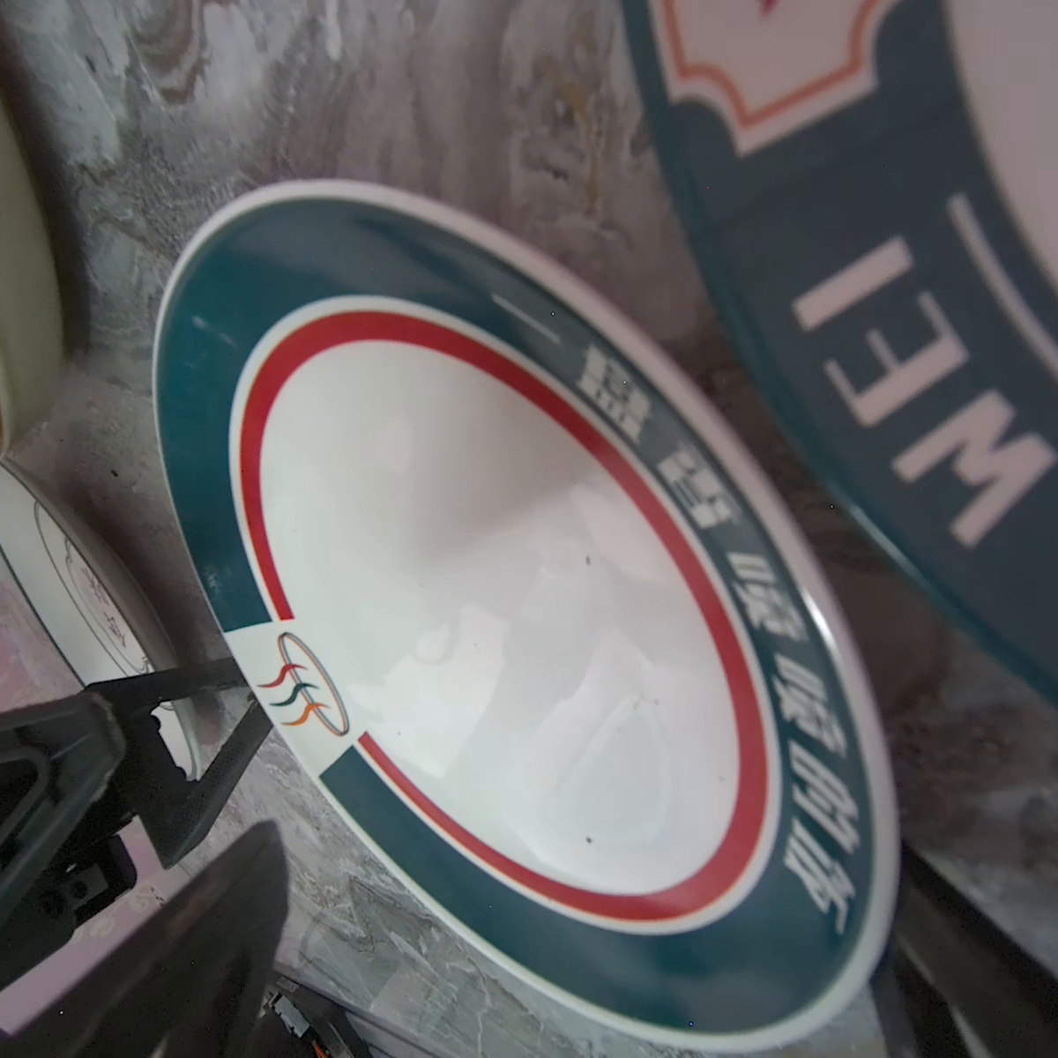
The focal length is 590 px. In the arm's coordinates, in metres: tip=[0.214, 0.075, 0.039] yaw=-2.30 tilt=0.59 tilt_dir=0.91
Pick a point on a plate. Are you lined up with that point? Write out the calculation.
Plate: at (525, 607)
Where the gripper would land: (640, 738)
Gap right in the picture ≈ -0.027 m
Gap up in the picture ≈ 0.018 m
Picture right, in the arm's axes = (cos(yaw), sin(yaw)) = (cos(-2.30), sin(-2.30)) = (-0.666, -0.746)
Picture up, in the arm's axes = (-sin(yaw), cos(yaw)) = (0.746, -0.666)
Move = gap right × picture right + gap up × picture up = -0.027 × (-0.666, -0.746) + 0.018 × (0.746, -0.666) = (0.031, 0.008) m
New position = tip + move = (0.214, 0.075) + (0.031, 0.008) = (0.245, 0.083) m
Distance to move = √(0.031² + 0.008²) = 0.032 m
Lined up (within 0.02 m)? 0.032 ≥ 0.02, so no
